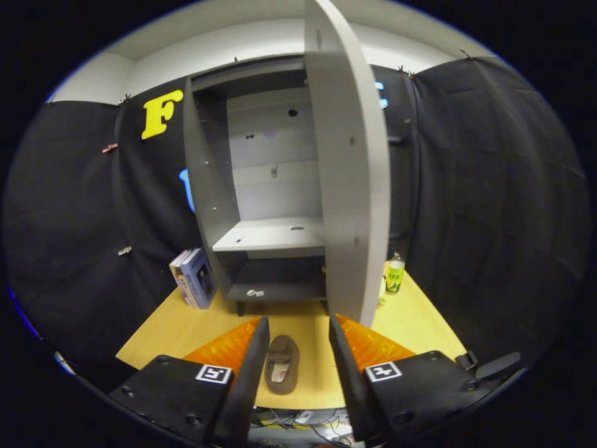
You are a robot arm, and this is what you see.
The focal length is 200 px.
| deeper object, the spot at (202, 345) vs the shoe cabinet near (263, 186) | the shoe cabinet near (263, 186) |
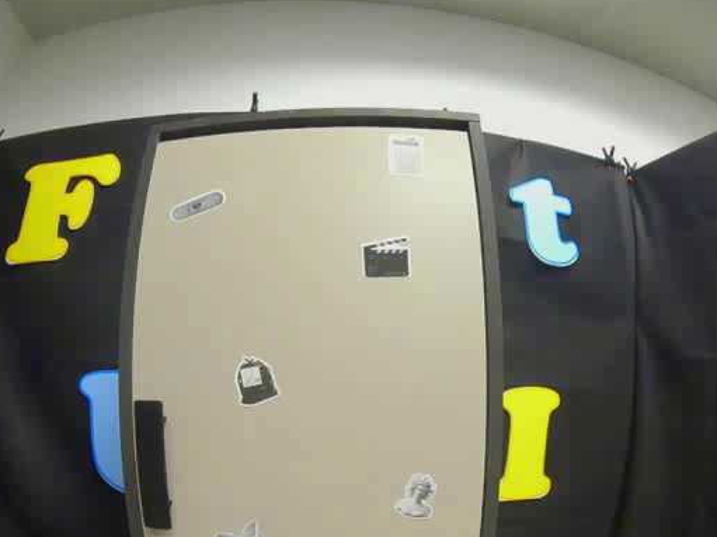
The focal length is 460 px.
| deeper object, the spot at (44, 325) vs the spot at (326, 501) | the spot at (44, 325) |
